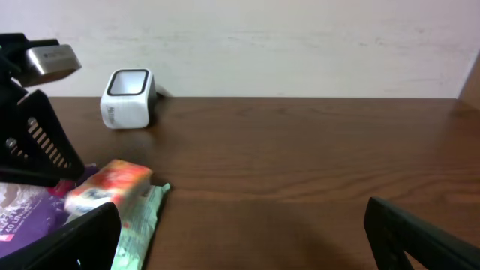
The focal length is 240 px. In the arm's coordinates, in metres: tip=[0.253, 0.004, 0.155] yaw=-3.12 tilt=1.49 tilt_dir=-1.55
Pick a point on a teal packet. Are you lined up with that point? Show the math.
Teal packet: at (139, 220)
Going straight down, the gripper lands: below the picture
Offset right in the picture ≈ -0.109 m
Offset up in the picture ≈ 0.117 m
Picture right, in the arm's axes = (cos(yaw), sin(yaw)) = (cos(-3.12), sin(-3.12)) = (-1.000, -0.022)
Picture up, in the arm's axes = (-sin(yaw), cos(yaw)) = (0.022, -1.000)
Move = offset right × picture right + offset up × picture up = -0.109 × (-1.000, -0.022) + 0.117 × (0.022, -1.000) = (0.112, -0.115) m
Goal = tip + move = (0.253, 0.004) + (0.112, -0.115) = (0.365, -0.111) m
Distance to move = √(0.112² + (-0.115)²) = 0.161 m
Lined up (within 0.02 m)? 0.161 ≥ 0.02, so no
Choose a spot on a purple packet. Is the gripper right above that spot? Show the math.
Purple packet: at (34, 214)
Going straight down, the gripper lands: below the picture
Offset right in the picture ≈ -0.196 m
Offset up in the picture ≈ 0.095 m
Picture right, in the arm's axes = (cos(yaw), sin(yaw)) = (cos(-3.12), sin(-3.12)) = (-1.000, -0.022)
Picture up, in the arm's axes = (-sin(yaw), cos(yaw)) = (0.022, -1.000)
Move = offset right × picture right + offset up × picture up = -0.196 × (-1.000, -0.022) + 0.095 × (0.022, -1.000) = (0.198, -0.091) m
Goal = tip + move = (0.253, 0.004) + (0.198, -0.091) = (0.451, -0.087) m
Distance to move = √(0.198² + (-0.091)²) = 0.218 m
Lined up (within 0.02 m)? 0.218 ≥ 0.02, so no
